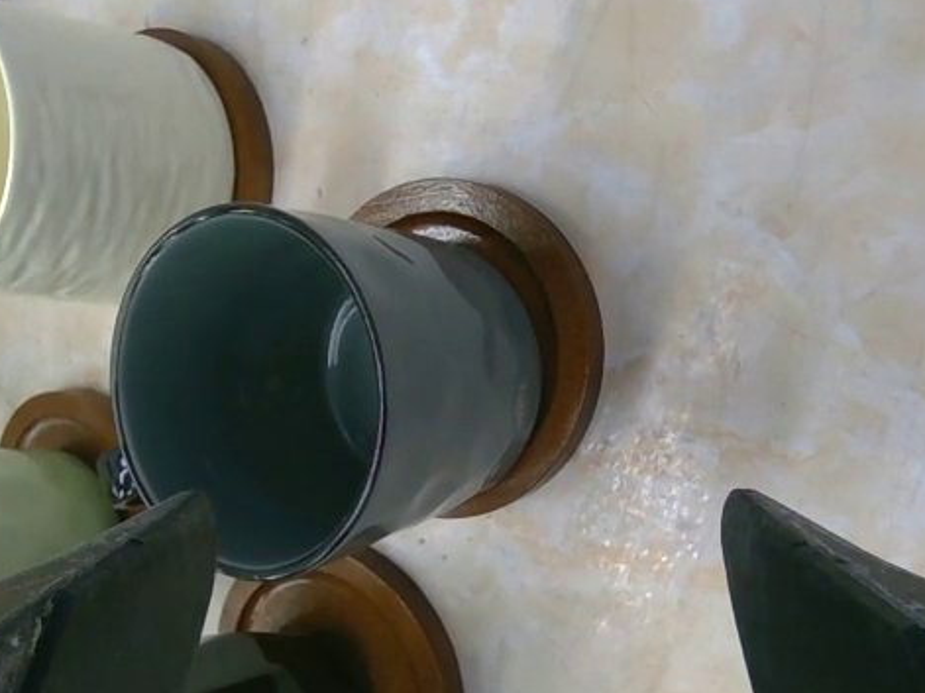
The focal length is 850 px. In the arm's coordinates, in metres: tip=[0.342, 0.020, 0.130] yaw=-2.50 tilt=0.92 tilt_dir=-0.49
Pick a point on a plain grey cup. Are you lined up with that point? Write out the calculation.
Plain grey cup: at (330, 356)
Going straight down, the gripper lands at: (664, 442)
Error right in the image ~ -0.107 m
Error up in the image ~ 0.024 m
Image right, in the arm's axes = (cos(yaw), sin(yaw)) = (cos(-2.50), sin(-2.50)) = (-0.801, -0.598)
Image up, in the arm's axes = (-sin(yaw), cos(yaw)) = (0.598, -0.801)
Move = error right * image right + error up * image up = -0.107 * (-0.801, -0.598) + 0.024 * (0.598, -0.801) = (0.100, 0.045) m
Target = tip + move = (0.342, 0.020) + (0.100, 0.045) = (0.442, 0.065) m
Length of the move = sqrt(0.100**2 + 0.045**2) = 0.110 m
Lined up (within 0.02 m)? 0.110 >= 0.02, so no
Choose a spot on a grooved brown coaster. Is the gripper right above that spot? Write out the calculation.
Grooved brown coaster: at (450, 211)
Going straight down, the gripper lands at: (664, 442)
Error right in the image ~ -0.067 m
Error up in the image ~ 0.070 m
Image right, in the arm's axes = (cos(yaw), sin(yaw)) = (cos(-2.50), sin(-2.50)) = (-0.801, -0.598)
Image up, in the arm's axes = (-sin(yaw), cos(yaw)) = (0.598, -0.801)
Move = error right * image right + error up * image up = -0.067 * (-0.801, -0.598) + 0.070 * (0.598, -0.801) = (0.096, -0.016) m
Target = tip + move = (0.342, 0.020) + (0.096, -0.016) = (0.438, 0.004) m
Length of the move = sqrt(0.096**2 + (-0.016)**2) = 0.097 m
Lined up (within 0.02 m)? 0.097 >= 0.02, so no
